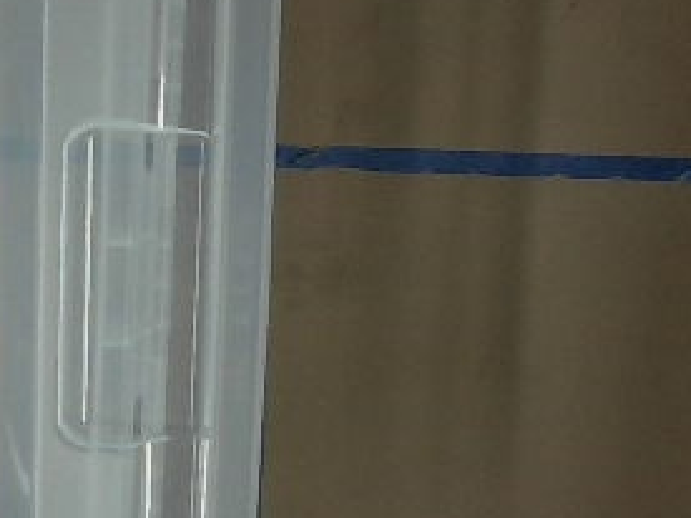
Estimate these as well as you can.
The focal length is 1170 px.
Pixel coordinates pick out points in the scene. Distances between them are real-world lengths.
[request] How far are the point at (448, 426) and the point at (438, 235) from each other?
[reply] around 82 mm
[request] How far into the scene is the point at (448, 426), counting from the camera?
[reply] around 499 mm
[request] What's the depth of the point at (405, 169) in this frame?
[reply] around 476 mm
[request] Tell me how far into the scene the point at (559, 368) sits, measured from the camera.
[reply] around 498 mm
